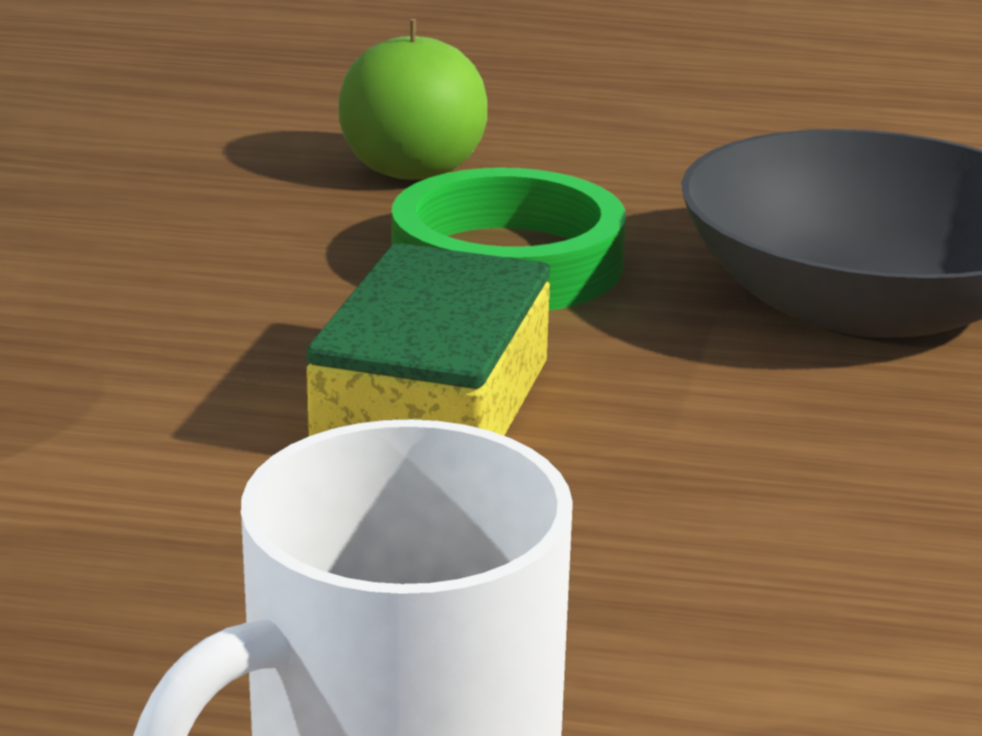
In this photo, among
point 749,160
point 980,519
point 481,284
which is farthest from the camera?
point 749,160

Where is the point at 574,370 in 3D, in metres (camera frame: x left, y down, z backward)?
(-0.031, 0.001, -0.677)

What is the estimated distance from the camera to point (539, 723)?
386 millimetres

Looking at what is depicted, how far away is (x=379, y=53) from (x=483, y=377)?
0.276 m

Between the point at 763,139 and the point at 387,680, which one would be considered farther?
the point at 763,139

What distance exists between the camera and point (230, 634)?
1.192 feet

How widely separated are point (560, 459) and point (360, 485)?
21.0 cm

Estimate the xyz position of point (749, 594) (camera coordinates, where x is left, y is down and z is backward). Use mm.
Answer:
(-78, 68, -549)

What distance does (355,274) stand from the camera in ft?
2.459

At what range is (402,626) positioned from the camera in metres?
0.356

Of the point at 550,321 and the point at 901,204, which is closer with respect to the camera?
the point at 550,321

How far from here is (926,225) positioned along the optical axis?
2.529 feet

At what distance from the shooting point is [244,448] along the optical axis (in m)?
0.621

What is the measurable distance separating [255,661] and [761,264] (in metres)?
0.355

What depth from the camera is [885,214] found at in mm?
778

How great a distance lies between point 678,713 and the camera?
498 mm

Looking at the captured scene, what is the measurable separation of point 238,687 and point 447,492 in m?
0.120
